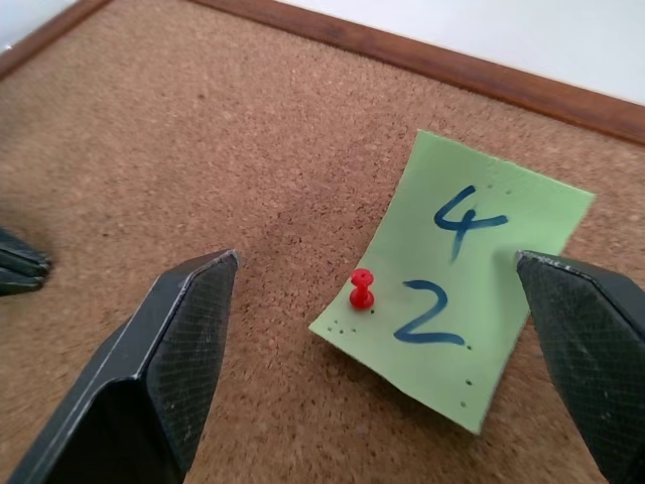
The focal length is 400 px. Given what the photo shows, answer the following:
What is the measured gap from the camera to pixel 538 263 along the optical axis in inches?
3.68

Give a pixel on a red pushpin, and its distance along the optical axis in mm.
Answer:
(362, 290), 120 mm

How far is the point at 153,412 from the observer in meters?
0.061

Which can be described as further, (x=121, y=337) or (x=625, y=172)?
(x=625, y=172)

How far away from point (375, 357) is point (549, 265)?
2.05 inches

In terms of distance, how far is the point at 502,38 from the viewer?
0.614 ft

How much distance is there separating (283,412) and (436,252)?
0.068m

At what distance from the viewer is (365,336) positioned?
118 mm

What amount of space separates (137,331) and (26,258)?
0.105 meters

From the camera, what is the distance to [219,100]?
18.1 cm

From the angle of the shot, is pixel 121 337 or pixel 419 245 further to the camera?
pixel 419 245

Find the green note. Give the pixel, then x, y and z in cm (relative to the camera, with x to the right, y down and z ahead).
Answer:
(459, 314), at (4.2, 2.2, 11.7)

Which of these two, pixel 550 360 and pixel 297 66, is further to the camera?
pixel 297 66

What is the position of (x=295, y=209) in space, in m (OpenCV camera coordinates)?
(-0.008, -0.012, 0.145)

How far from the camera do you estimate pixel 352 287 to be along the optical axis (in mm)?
127

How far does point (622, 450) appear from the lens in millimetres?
65

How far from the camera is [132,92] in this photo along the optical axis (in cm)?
19.2

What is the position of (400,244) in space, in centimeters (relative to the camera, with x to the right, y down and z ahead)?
(2.8, 0.1, 13.2)

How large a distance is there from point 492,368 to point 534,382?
0.038 feet
